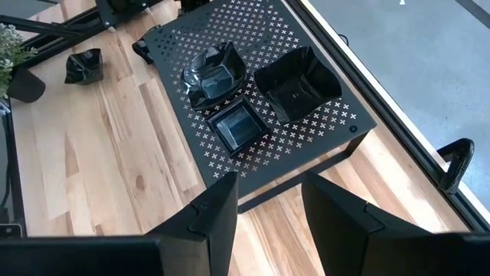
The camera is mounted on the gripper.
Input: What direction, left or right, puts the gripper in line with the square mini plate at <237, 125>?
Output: From what I can see, left.
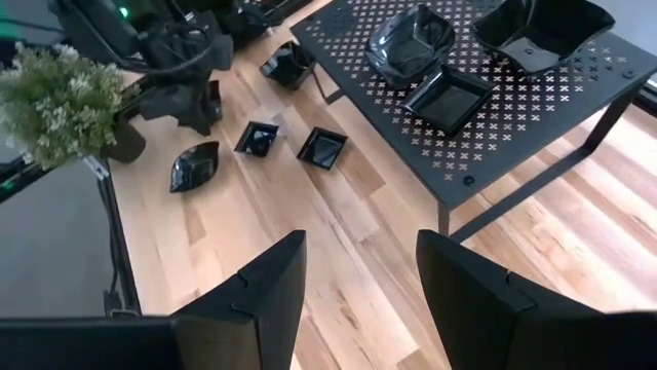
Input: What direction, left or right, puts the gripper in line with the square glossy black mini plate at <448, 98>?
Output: From what I can see, right.
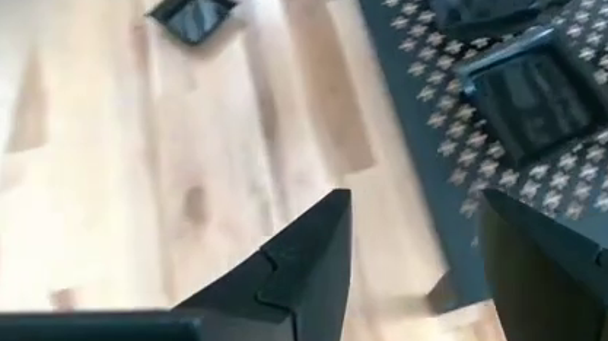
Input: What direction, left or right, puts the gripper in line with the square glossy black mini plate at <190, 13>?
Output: From what I can see, left.
